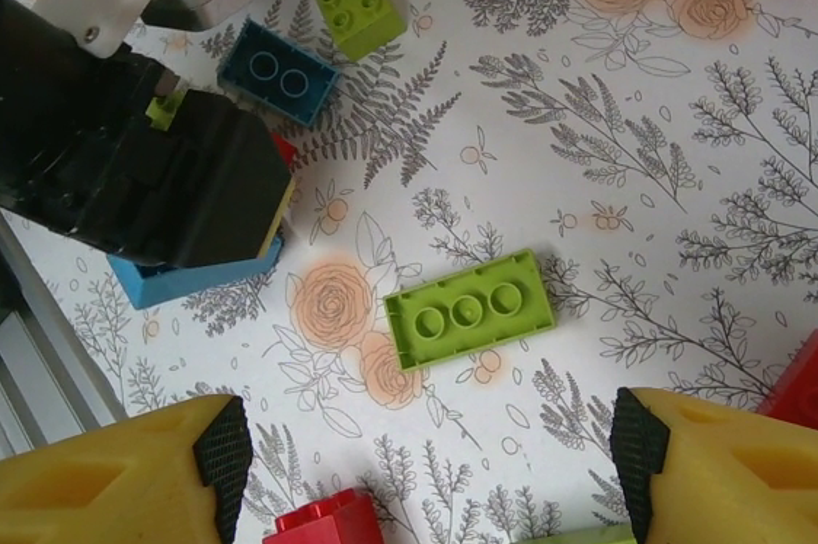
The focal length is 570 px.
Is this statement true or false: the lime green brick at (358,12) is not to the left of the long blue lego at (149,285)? true
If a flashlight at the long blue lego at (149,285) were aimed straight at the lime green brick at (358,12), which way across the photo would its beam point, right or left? right
